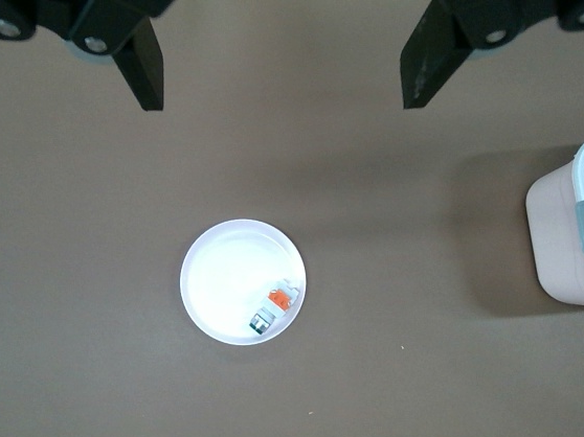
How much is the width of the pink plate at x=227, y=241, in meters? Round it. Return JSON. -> {"answer_m": 0.19}
